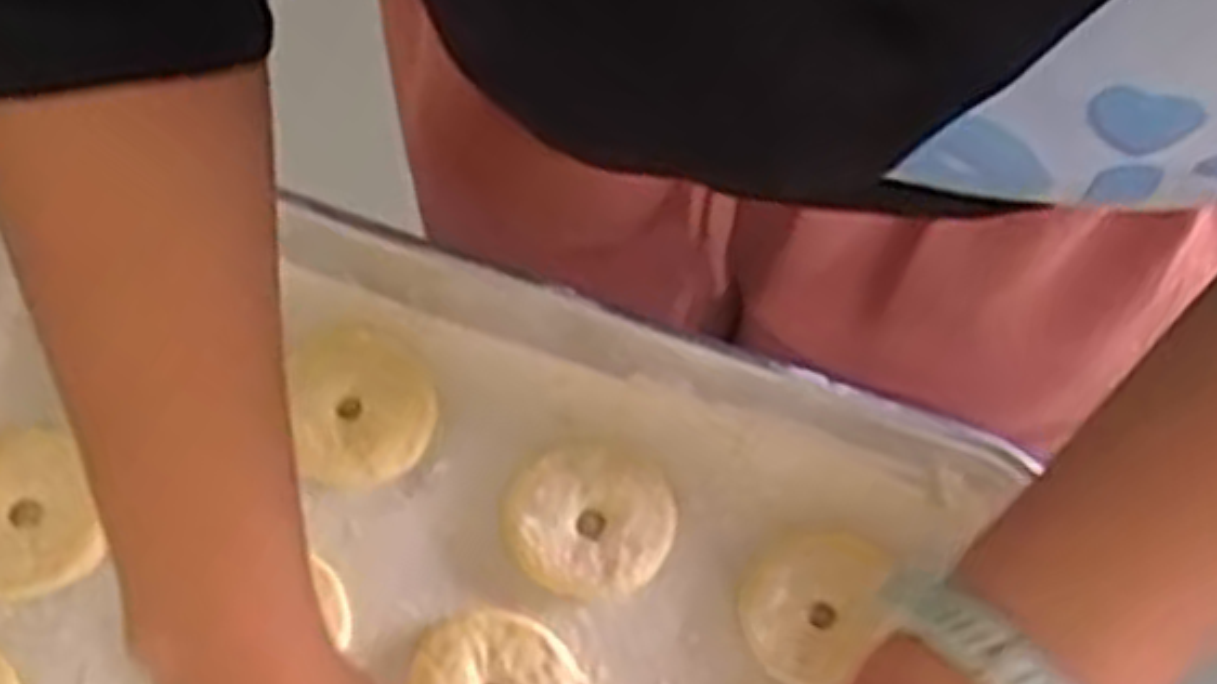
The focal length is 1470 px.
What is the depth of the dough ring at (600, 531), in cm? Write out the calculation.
Edge pixels: (500, 520), (678, 520)
True size ~ 6.5 cm
Size in pixels = 678 - 500 = 178 px
Distance = focal length * true size / size in pixels = 1470 * 6.5 / 178 = 53.7 cm
